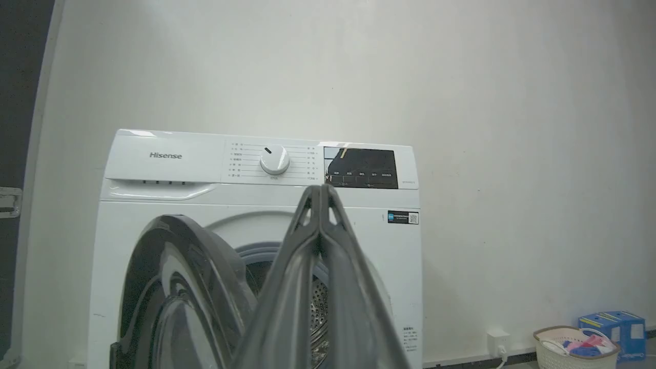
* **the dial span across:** 0.057 m.
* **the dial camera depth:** 0.487 m.
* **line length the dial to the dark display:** 0.175 m.
